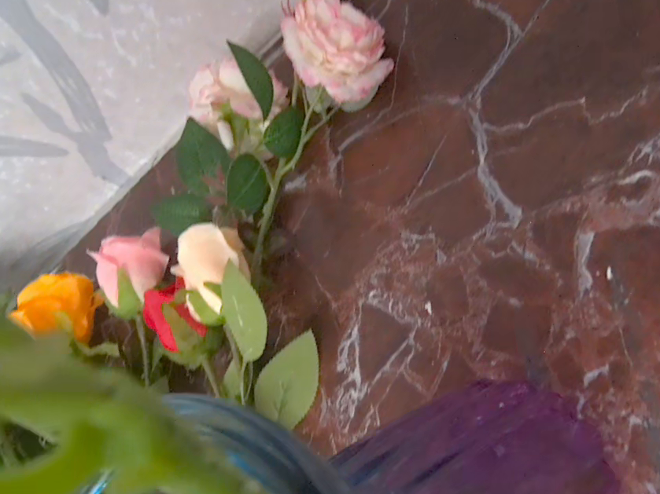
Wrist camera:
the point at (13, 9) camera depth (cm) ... 39.3
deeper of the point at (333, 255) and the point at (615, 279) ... point at (333, 255)
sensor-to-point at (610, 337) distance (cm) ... 25.1
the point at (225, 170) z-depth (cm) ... 38.9
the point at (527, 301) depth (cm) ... 27.9
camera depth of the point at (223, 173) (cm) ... 38.9
